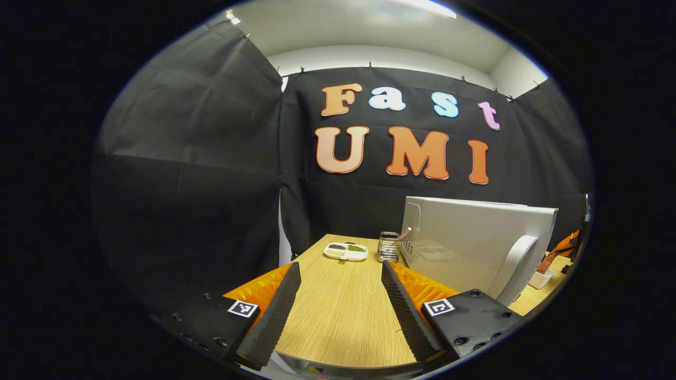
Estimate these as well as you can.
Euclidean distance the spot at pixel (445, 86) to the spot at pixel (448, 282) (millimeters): 1316
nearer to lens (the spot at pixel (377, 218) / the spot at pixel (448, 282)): spot at pixel (448, 282)
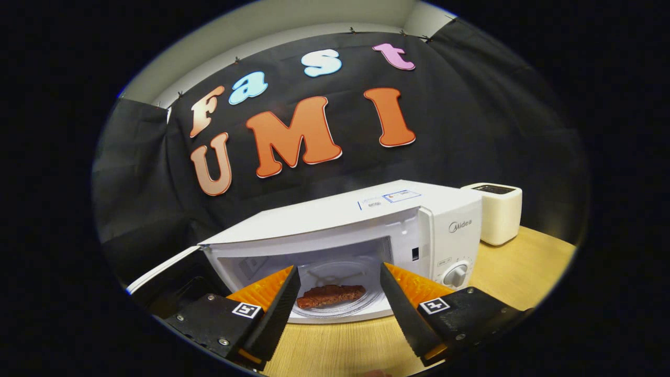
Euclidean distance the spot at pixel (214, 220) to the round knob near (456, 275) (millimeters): 914
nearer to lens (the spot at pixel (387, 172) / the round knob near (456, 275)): round knob near (456, 275)
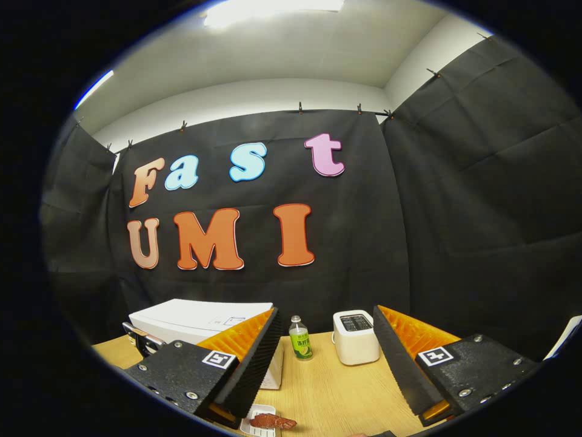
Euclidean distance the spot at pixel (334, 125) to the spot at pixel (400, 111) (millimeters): 430
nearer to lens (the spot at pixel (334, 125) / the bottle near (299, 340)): bottle near (299, 340)
